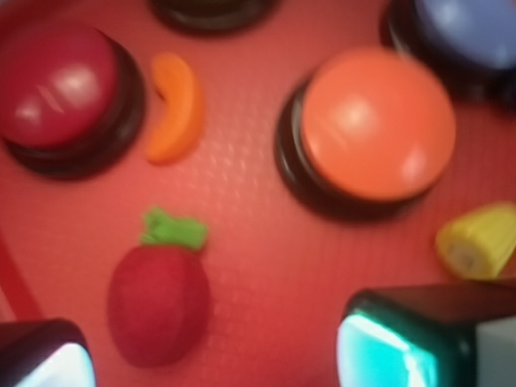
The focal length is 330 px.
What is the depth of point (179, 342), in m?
0.136
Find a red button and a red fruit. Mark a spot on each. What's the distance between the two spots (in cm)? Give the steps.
Red button: at (378, 120), depth ≈ 14.4 cm
Red fruit: at (160, 293), depth ≈ 13.5 cm
Gap across the image ≈ 12.0 cm
Depth gap = 14.4 − 13.5 = 0.9 cm
Distance = √(gap across the image² + depth gap²) = √(12.0² + 0.9²) = 12.0 cm
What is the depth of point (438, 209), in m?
0.171
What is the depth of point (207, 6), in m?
0.174
